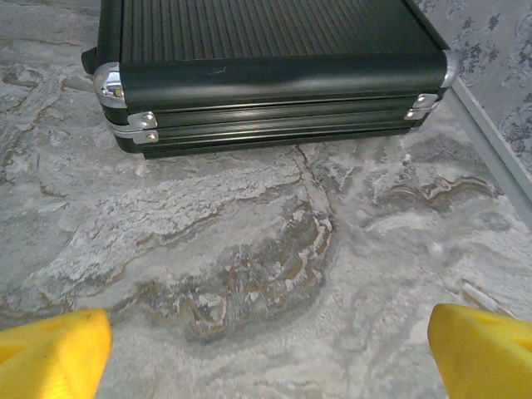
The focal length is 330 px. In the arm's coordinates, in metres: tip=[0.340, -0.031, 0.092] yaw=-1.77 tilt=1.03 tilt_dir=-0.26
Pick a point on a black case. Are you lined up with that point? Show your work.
Black case: at (194, 75)
Where the gripper would land if it went straight down: (256, 359)
Gap right in the picture ≈ -0.037 m
Gap up in the picture ≈ 0.121 m
Picture right, in the arm's axes = (cos(yaw), sin(yaw)) = (cos(-1.77), sin(-1.77)) = (-0.198, -0.980)
Picture up, in the arm's axes = (-sin(yaw), cos(yaw)) = (0.980, -0.198)
Move = gap right × picture right + gap up × picture up = -0.037 × (-0.198, -0.980) + 0.121 × (0.980, -0.198) = (0.126, 0.012) m
New position = tip + move = (0.340, -0.031) + (0.126, 0.012) = (0.466, -0.019) m
Length of the move = √(0.126² + 0.012²) = 0.127 m
Lined up (within 0.02 m)? 0.127 ≥ 0.02, so no
